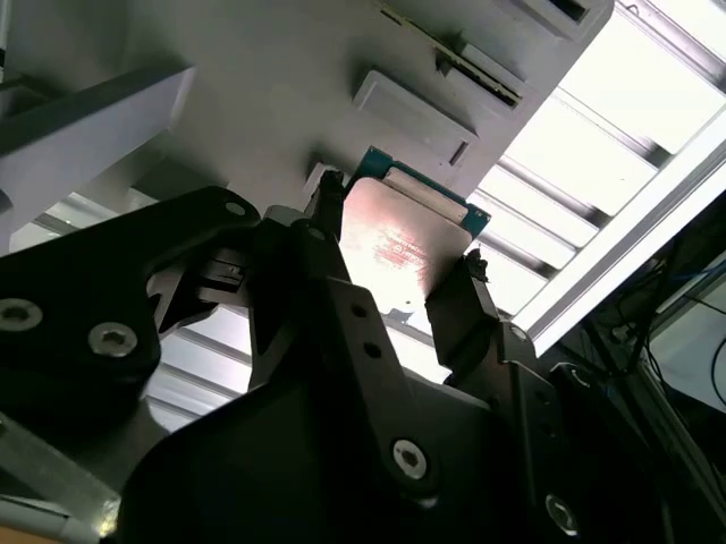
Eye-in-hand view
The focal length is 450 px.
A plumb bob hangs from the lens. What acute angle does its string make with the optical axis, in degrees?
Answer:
36 deg
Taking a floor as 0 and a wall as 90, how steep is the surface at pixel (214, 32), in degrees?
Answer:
0 deg
